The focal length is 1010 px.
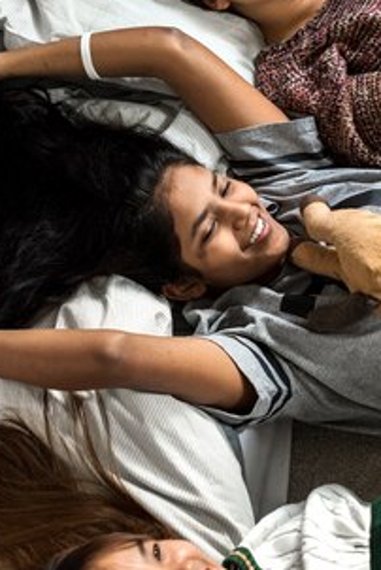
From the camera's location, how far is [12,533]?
123 centimetres

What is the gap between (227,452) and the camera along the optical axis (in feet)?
4.13

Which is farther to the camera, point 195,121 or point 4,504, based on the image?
point 195,121

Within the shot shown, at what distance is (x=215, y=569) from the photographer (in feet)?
3.72

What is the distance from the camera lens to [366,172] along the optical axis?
4.55ft

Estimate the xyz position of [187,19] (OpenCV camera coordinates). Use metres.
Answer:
(0.00, -0.41, 1.53)

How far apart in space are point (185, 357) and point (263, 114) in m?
0.42

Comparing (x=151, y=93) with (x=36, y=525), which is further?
(x=151, y=93)

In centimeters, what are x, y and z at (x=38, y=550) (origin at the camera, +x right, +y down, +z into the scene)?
(-18, 31, 121)

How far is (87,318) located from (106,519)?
259 mm

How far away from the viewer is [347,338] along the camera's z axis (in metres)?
1.27

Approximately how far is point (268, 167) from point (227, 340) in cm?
30

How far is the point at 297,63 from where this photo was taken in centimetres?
150

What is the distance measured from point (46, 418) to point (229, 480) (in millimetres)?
240

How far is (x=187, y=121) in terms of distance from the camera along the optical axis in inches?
58.3

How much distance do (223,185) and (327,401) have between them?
0.31 meters

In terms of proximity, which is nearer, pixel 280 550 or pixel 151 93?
pixel 280 550

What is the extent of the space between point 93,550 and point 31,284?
397 mm

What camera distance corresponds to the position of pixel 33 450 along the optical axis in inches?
50.3

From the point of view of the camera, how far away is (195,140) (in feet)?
4.83

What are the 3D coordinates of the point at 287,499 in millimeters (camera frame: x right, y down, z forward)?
(131, 289, 1385)
